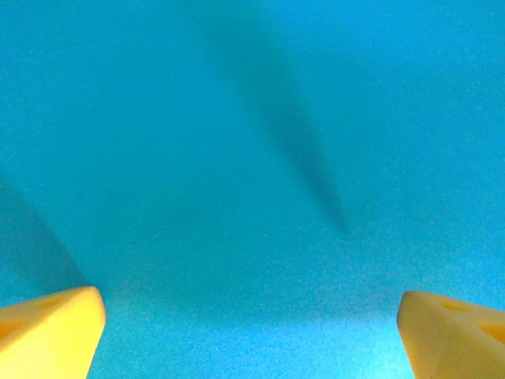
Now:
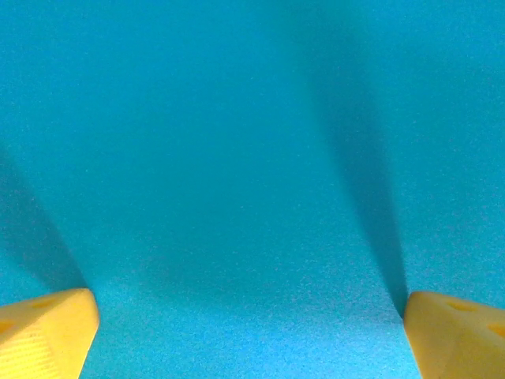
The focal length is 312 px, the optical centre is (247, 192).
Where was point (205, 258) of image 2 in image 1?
[155, 291]
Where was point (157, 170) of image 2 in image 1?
[91, 219]
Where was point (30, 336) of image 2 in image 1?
on the gripper
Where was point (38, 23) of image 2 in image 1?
out of view
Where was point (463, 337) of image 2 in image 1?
on the gripper
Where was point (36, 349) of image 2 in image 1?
on the gripper
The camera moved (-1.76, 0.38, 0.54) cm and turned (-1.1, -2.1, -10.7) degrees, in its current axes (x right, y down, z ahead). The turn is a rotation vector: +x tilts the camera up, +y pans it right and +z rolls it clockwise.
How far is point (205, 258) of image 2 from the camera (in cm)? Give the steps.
Same point in image 1: (155, 291)
Lens distortion: small
Without the rotation = (155, 291) rotated by (1.1, 2.1, 10.7) degrees = (152, 266)
Parallax in x = 152 - 205 = -53 px
Pixels from centre = 152 - 247 = -95 px
Depth = (focal length * move right - pixels from centre * move ahead) / parallax = (312 * (-1.76) - (-95) * 0.54) / (-53) = (-549.12 - (-51.3)) / (-53) = -497.82 / (-53) = 9.4 cm
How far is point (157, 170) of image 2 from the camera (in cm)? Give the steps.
Same point in image 1: (91, 219)
Lens distortion: small
Without the rotation = (91, 219) rotated by (1.1, 2.1, 10.7) degrees = (103, 185)
Parallax in x = 103 - 157 = -54 px
Pixels from centre = 103 - 247 = -144 px
Depth = (focal length * move right - pixels from centre * move ahead) / parallax = (312 * (-1.76) - (-144) * 0.54) / (-54) = (-549.12 - (-77.76)) / (-54) = -471.36 / (-54) = 8.7 cm
